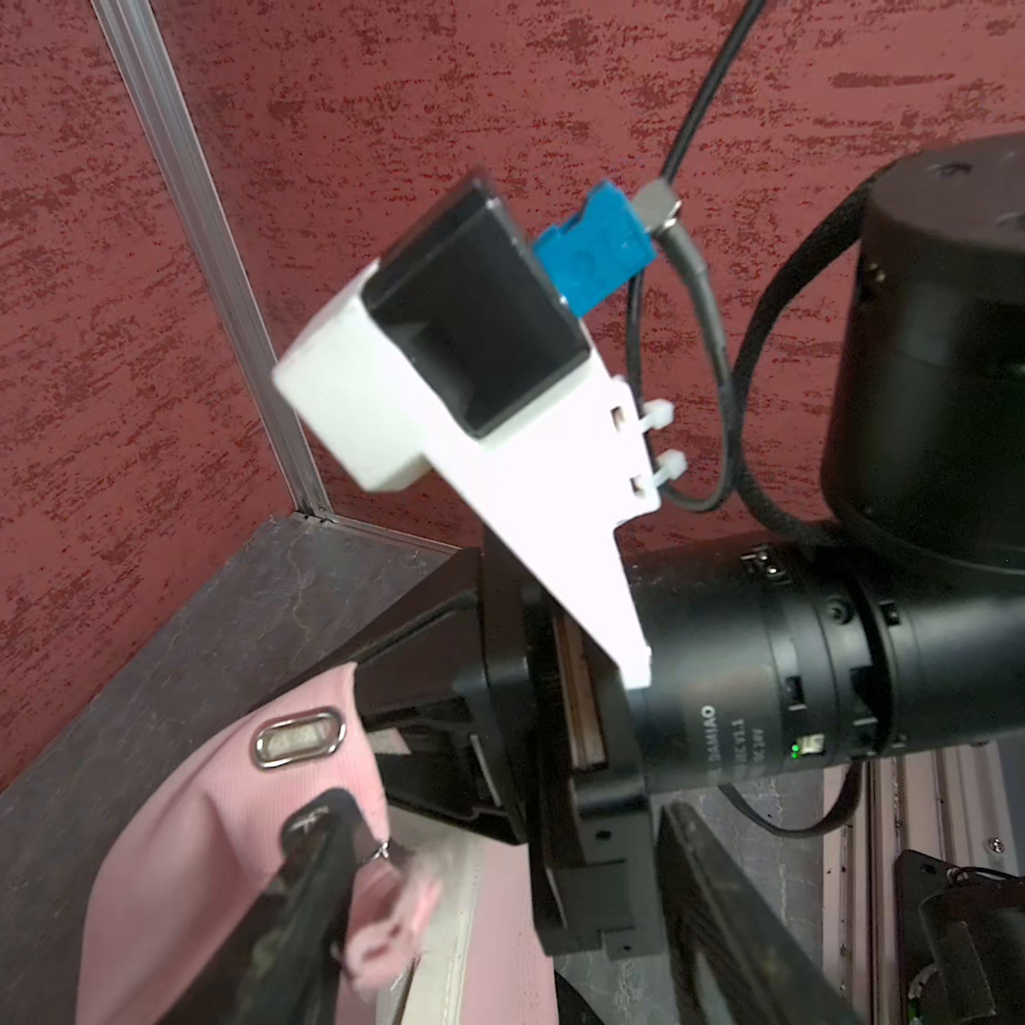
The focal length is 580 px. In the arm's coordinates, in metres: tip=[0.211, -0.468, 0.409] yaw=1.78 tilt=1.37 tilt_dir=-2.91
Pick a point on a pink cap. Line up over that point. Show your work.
Pink cap: at (188, 844)
Going straight down, the gripper lands at: (530, 948)
Offset right in the image: about -0.077 m
Offset up in the image: about 0.016 m
Image right, in the arm's axes = (cos(yaw), sin(yaw)) = (cos(1.78), sin(1.78)) = (-0.208, 0.978)
Image up, in the arm's axes = (-sin(yaw), cos(yaw)) = (-0.978, -0.208)
Move = offset right * image right + offset up * image up = -0.077 * (-0.208, 0.978) + 0.016 * (-0.978, -0.208) = (0.000, -0.079) m
Goal = tip + move = (0.211, -0.468) + (0.000, -0.079) = (0.211, -0.547) m
Length of the move = sqrt(0.000^2 + (-0.079)^2) = 0.079 m
Lined up already (within 0.02 m)? 0.079 >= 0.02, so no
